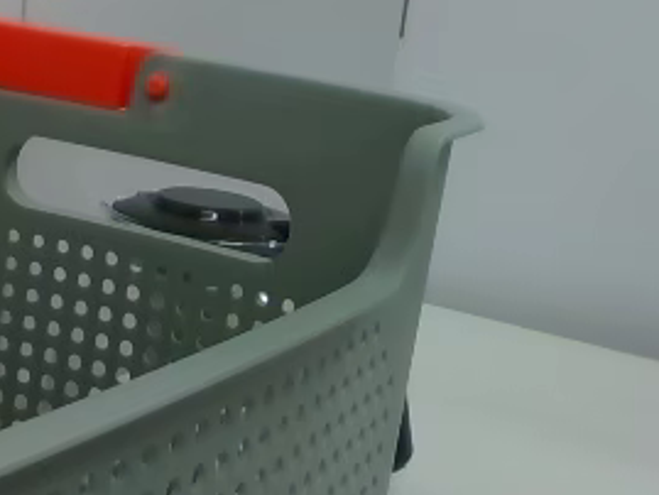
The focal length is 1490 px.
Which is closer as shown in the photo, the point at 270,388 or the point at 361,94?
the point at 270,388

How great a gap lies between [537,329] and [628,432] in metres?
0.227

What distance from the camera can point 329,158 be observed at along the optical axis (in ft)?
1.561

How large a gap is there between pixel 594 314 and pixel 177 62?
543 mm

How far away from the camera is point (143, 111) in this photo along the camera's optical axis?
506 millimetres

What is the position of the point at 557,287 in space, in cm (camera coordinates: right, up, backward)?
(14.9, -2.7, -99.1)

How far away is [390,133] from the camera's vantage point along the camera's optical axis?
1.518ft

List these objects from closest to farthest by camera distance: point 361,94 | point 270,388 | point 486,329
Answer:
point 270,388 → point 361,94 → point 486,329

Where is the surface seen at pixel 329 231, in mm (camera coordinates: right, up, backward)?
(0, 5, -479)

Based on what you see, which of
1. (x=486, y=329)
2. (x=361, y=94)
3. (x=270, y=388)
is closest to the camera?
(x=270, y=388)

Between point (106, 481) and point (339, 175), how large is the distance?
21.7 centimetres

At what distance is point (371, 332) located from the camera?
15.28 inches

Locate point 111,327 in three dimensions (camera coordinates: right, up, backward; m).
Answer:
(-0.077, -0.028, -0.520)

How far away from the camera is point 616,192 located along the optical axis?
38.07 inches

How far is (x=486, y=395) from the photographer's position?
31.62 inches

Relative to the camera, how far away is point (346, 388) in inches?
15.03

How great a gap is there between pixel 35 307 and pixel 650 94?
53.2cm

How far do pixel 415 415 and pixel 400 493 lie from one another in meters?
0.107

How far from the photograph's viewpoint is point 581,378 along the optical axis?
0.861 metres

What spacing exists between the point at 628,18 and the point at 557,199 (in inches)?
4.81

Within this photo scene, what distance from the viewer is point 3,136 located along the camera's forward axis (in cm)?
52.4

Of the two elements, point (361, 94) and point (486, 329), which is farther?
point (486, 329)
